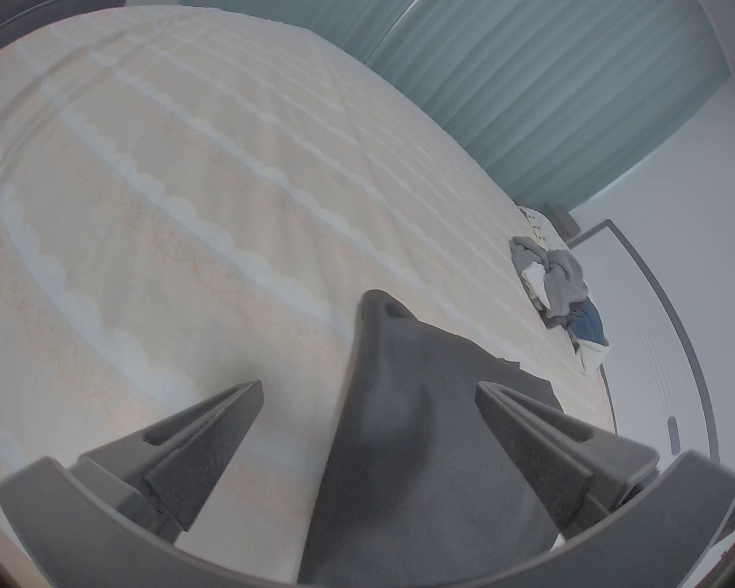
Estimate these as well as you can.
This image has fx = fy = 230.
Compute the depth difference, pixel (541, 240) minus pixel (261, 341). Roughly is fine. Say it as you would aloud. eighty-four centimetres
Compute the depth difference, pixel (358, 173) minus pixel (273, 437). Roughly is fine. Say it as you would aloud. fourteen centimetres
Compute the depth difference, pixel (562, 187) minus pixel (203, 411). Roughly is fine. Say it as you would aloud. one hundred sixteen centimetres
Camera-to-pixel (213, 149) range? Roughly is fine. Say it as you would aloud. fourteen centimetres
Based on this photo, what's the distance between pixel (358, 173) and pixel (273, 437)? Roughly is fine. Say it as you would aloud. twenty-five centimetres
